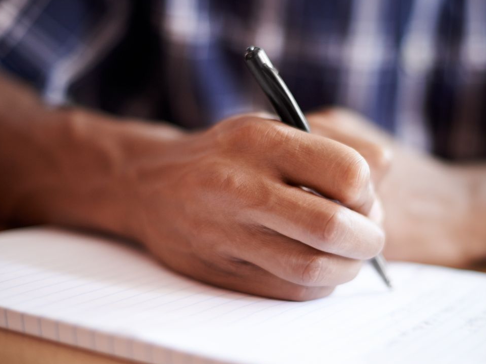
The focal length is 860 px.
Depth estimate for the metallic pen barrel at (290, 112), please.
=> The camera is 39.2 cm from the metallic pen barrel at (290, 112).
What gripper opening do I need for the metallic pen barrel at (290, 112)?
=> 0.9 cm
